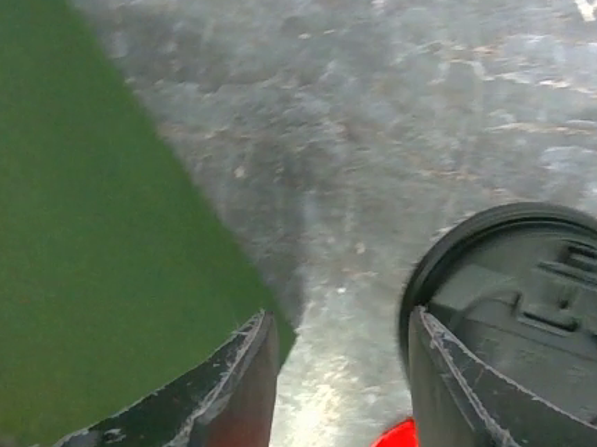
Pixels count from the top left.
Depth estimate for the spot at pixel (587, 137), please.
0.289 m

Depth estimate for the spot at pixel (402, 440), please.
0.311 m

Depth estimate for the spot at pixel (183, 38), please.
0.308 m

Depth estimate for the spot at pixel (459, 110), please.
0.295 m

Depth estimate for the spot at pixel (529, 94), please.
0.290 m

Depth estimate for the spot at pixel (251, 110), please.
0.308 m

